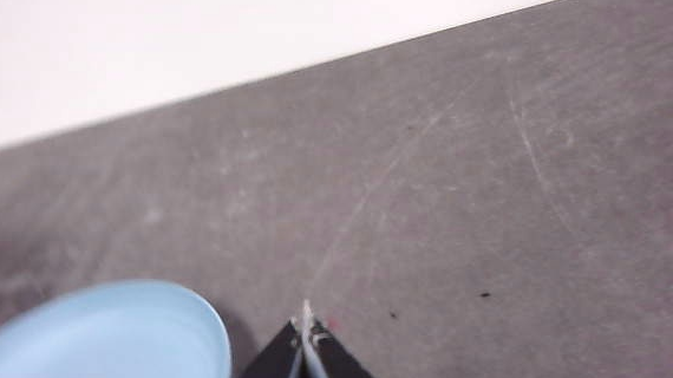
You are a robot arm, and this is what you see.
horizontal and vertical end effector correction for the plate at (x=72, y=362) (inches; count right and up as positive):
[-5.7, -5.0]
the plate at (x=72, y=362) ahead of fingertips along the gripper's axis (inches):
6.7
